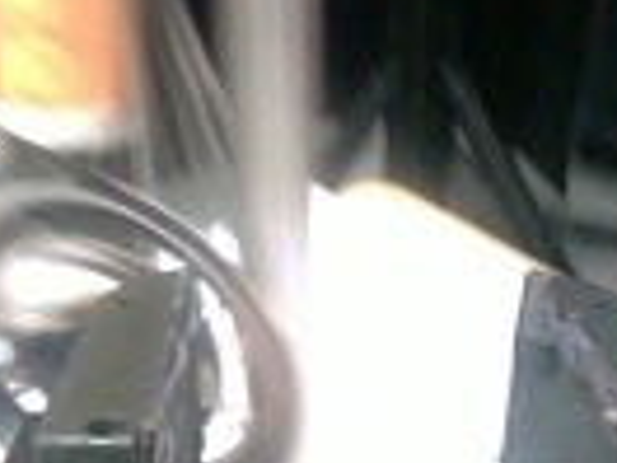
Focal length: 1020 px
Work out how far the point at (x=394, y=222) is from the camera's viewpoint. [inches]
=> 25.1in
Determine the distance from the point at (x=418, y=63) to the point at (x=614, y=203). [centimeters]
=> 45.3cm
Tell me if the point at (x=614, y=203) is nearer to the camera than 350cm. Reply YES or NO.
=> YES
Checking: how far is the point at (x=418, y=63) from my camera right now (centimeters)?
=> 160.0cm
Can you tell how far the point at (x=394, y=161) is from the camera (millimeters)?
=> 1700mm
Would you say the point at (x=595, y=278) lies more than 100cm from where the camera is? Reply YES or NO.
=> YES
